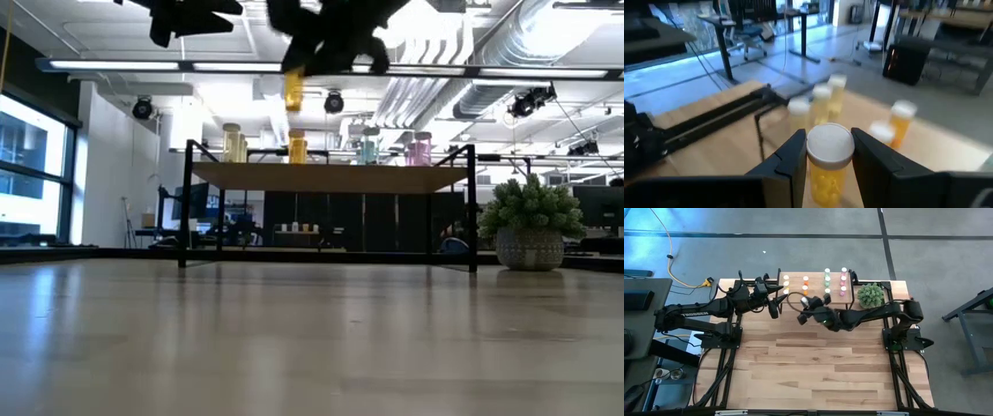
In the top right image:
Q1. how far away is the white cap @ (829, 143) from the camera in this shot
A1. 0.10 meters.

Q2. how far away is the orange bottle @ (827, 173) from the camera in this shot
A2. 0.10 meters.

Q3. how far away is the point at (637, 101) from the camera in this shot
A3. 2.09 meters.

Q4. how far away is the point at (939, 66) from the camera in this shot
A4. 3.00 meters.

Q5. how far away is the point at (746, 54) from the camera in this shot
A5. 3.24 meters.

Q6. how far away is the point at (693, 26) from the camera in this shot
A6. 3.00 meters.

